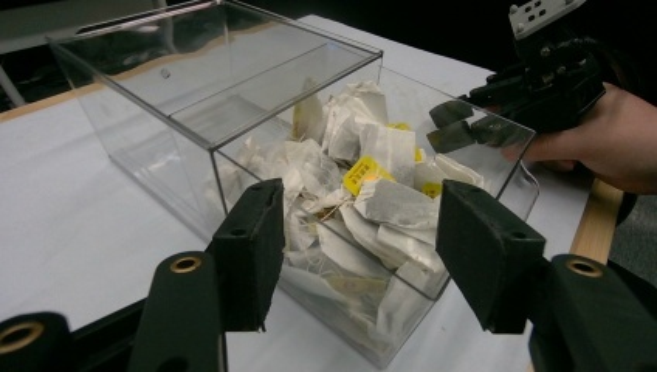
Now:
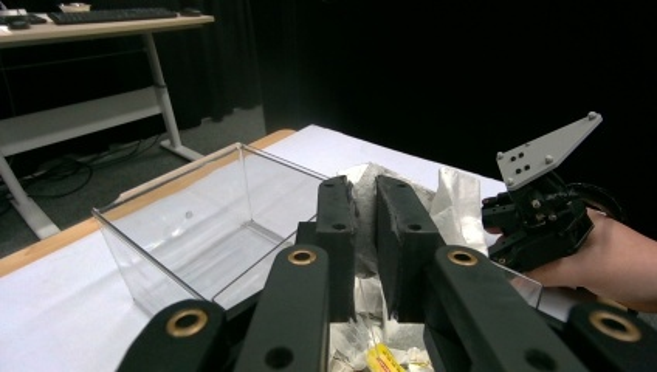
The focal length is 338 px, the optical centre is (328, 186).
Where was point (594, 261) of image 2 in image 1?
[597, 130]
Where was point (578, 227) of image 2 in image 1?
[588, 90]
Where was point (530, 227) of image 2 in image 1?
[534, 91]
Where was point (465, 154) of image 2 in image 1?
hidden
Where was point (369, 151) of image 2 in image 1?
[371, 41]
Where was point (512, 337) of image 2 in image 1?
on the gripper
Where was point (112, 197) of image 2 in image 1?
hidden
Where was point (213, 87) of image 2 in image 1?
out of view
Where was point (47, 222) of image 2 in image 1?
hidden
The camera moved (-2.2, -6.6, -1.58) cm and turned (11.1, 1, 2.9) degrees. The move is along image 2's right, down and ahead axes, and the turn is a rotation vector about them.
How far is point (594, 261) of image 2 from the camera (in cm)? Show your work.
Same point in image 1: (597, 130)
Lens distortion: small
Without the rotation = (597, 130) rotated by (-11.1, -1, -2.9) degrees = (582, 183)
Shift in y = 183 - 261 = -78 px
Pixels from centre = 183 - 186 = -3 px
Depth = (focal length · move down - pixels from centre · move ahead) / shift = (338 · (-6.6) - (-3) · (-1.58)) / (-78) = (-2230.8 - 4.74) / (-78) = -2235.54 / (-78) = 28.7 cm
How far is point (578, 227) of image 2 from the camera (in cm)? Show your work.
Same point in image 1: (588, 90)
Lens distortion: small
Without the rotation = (588, 90) rotated by (-11.1, -1, -2.9) degrees = (566, 147)
Shift in y = 147 - 227 = -80 px
Pixels from centre = 147 - 186 = -39 px
Depth = (focal length · move down - pixels from centre · move ahead) / shift = (338 · (-6.6) - (-39) · (-1.58)) / (-80) = (-2230.8 - 61.62) / (-80) = -2292.42 / (-80) = 28.7 cm
